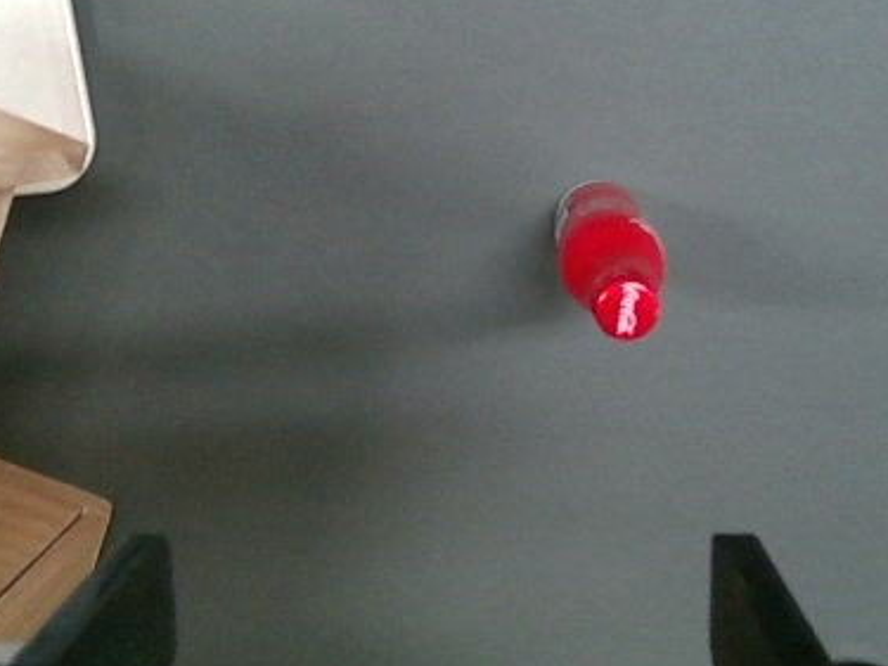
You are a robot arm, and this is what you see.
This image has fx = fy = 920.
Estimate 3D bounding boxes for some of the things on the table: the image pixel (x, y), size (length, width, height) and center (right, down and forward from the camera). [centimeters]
red bottle: [612, 259]; [4.7, 4.3, 19.0]; [8.3, -4.7, 46.8] cm

